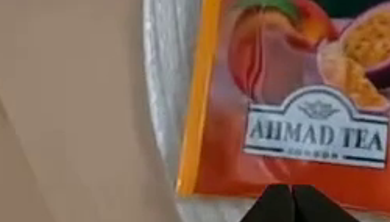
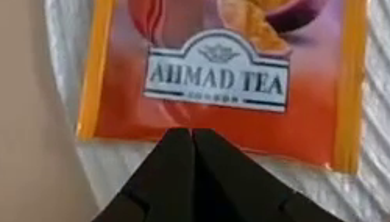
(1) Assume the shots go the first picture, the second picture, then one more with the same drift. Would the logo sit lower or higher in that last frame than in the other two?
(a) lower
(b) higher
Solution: (b)
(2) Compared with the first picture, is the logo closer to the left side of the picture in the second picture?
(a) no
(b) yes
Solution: (b)
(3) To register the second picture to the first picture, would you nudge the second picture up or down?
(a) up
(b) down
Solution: (b)
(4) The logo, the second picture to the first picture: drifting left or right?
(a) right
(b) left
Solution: (a)
